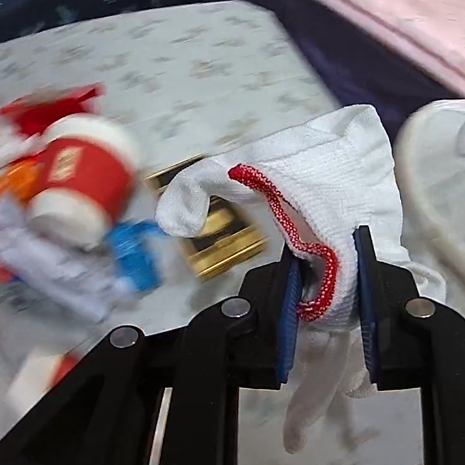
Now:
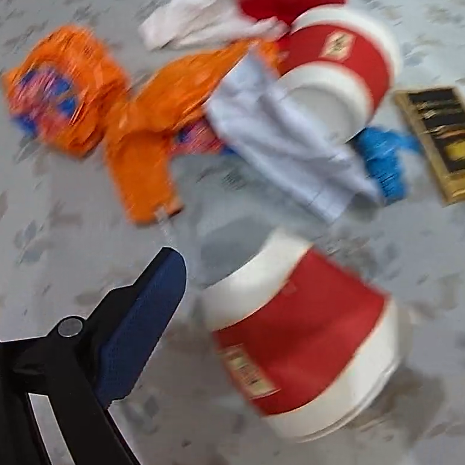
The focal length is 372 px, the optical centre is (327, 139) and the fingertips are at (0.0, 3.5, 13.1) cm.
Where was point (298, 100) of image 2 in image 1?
[36, 229]
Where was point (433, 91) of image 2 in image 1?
[182, 166]
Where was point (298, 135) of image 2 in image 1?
[38, 263]
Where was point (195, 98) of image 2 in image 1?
out of view
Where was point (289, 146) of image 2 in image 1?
[40, 271]
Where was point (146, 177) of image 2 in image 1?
out of view
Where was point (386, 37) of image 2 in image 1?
[121, 131]
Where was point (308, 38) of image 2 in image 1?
[45, 161]
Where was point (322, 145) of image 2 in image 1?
[56, 268]
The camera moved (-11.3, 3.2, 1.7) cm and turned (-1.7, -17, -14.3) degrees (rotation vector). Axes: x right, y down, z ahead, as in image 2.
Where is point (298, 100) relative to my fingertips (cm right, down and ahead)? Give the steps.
Same point in image 1: (36, 229)
Lens distortion: too large to triangulate
Estimated depth ≈ 21.0 cm
Right of the camera = (x − centre x) × depth ÷ focal length = (298 − 327) × 21.0 ÷ 372 = -1.6 cm
Down from the camera = (y − centre y) × depth ÷ focal length = (100 − 139) × 21.0 ÷ 372 = -2.2 cm
Offset = (right, down, depth) − fingertips = (-1.6, -2.2, 21.0) − (0.0, 3.5, 13.1) = (-1.6, -5.7, 7.9) cm
Between the fingers? no
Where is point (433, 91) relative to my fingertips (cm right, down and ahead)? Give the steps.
Same point in image 1: (182, 166)
Lens distortion: too large to triangulate
Estimated depth ≈ 28.0 cm
Right of the camera ≈ 8.3 cm
Down from the camera ≈ -3.8 cm
Offset = (right, down, depth) − fingertips = (8.3, -3.8, 28.0) − (0.0, 3.5, 13.1) = (8.3, -7.3, 14.9) cm
Between the fingers? no
